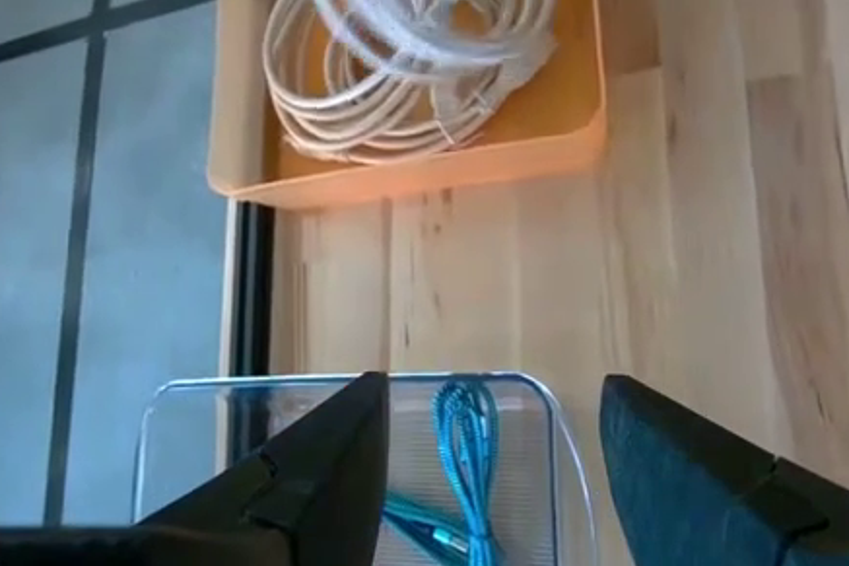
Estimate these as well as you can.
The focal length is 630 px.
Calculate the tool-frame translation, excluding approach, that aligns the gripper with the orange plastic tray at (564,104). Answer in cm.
right 6.4 cm and up 3.9 cm
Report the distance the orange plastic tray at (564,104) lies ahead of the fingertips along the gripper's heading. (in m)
0.320 m
